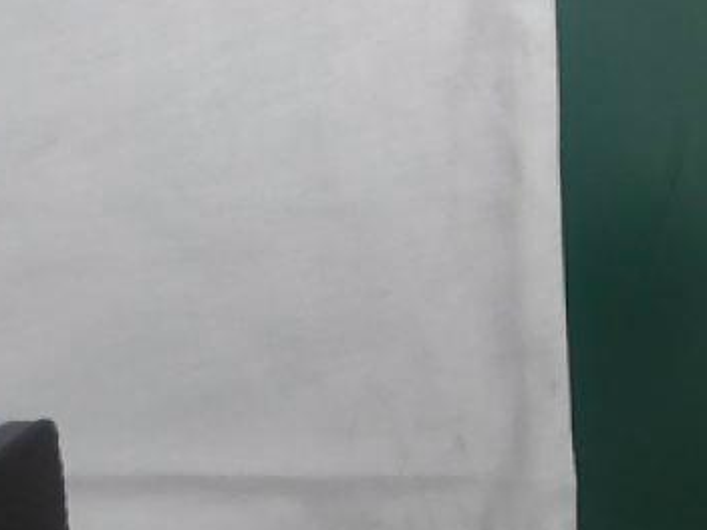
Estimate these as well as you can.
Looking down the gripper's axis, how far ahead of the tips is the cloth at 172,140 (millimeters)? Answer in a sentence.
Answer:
The approach depth from the fingertips to the cloth at 172,140 is about 107 millimeters.
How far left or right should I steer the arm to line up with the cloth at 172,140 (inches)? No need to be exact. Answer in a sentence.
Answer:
The left/right displacement of the cloth at 172,140 relative to the tool tip is 2 inches to the left.
